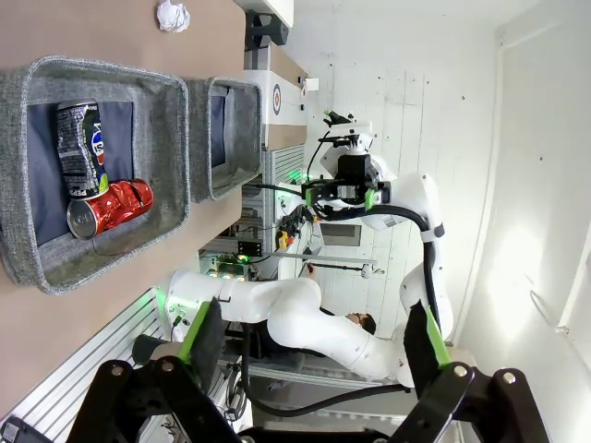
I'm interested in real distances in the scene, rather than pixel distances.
how far apart the spot at pixel <548, 333> and the spot at pixel <237, 401>
Answer in a sentence.

It comes to 2.19 metres.

Depth reading at the spot at pixel <235, 272>? Tell me briefly.

Roughly 2.51 metres.

In this picture, how far from the camera is the spot at pixel <234, 62>? Answer in a sentence.

I'd estimate 0.78 metres.

Please identify which of the spot at pixel <494, 128> and the spot at pixel <237, 401> is nearest the camera. Answer in a sentence.

It's the spot at pixel <237, 401>.

The spot at pixel <234, 62> to the spot at pixel <235, 272>, how far? Answer in a sentence.

The distance is about 1.92 metres.

